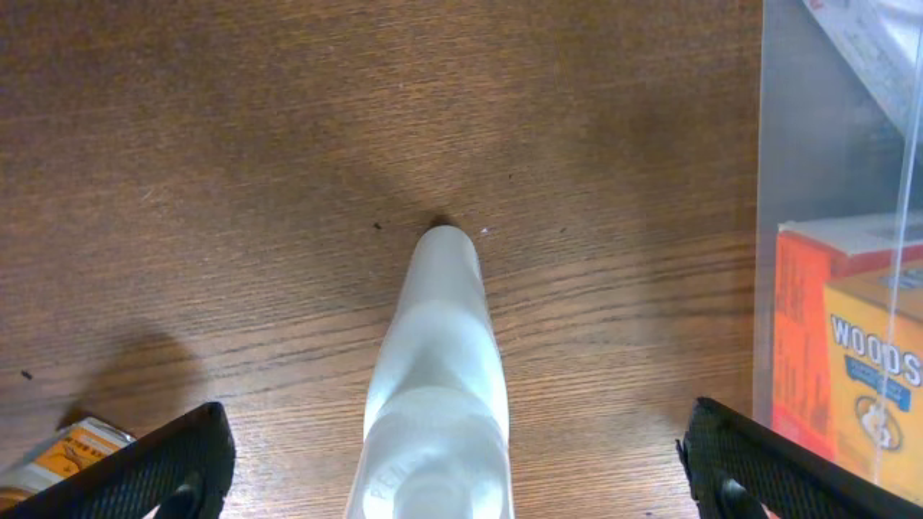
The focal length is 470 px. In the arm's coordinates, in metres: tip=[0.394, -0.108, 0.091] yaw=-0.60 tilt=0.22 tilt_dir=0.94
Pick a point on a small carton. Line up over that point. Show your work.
Small carton: pixel (876, 369)
Where the gripper would land: (456, 426)
Offset right in the picture ≈ 0.125 m
Offset up in the picture ≈ -0.007 m (measured parallel to the ground, though from here the point appears above the landing spot)
Picture right, in the arm's axes = (cos(yaw), sin(yaw)) = (cos(-0.60), sin(-0.60)) = (0.825, -0.565)
Picture up, in the arm's axes = (-sin(yaw), cos(yaw)) = (0.565, 0.825)
Move = offset right · picture right + offset up · picture up = 0.125 · (0.825, -0.565) + (-0.007) · (0.565, 0.825) = (0.099, -0.076) m
New position = tip + move = (0.394, -0.108) + (0.099, -0.076) = (0.493, -0.184) m
Distance to move = √(0.099² + (-0.076)²) = 0.125 m
Lined up before the move (within 0.02 m)? 0.125 ≥ 0.02, so no
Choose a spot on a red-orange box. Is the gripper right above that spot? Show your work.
Red-orange box: pixel (828, 250)
Where the gripper would land: (456, 426)
Offset right in the picture ≈ 0.128 m
Offset up in the picture ≈ 0.023 m
Picture right, in the arm's axes = (cos(yaw), sin(yaw)) = (cos(-0.60), sin(-0.60)) = (0.825, -0.565)
Picture up, in the arm's axes = (-sin(yaw), cos(yaw)) = (0.565, 0.825)
Move = offset right · picture right + offset up · picture up = 0.128 · (0.825, -0.565) + 0.023 · (0.565, 0.825) = (0.119, -0.053) m
New position = tip + move = (0.394, -0.108) + (0.119, -0.053) = (0.513, -0.161) m
Distance to move = √(0.119² + (-0.053)²) = 0.130 m
Lined up (within 0.02 m)? 0.130 ≥ 0.02, so no
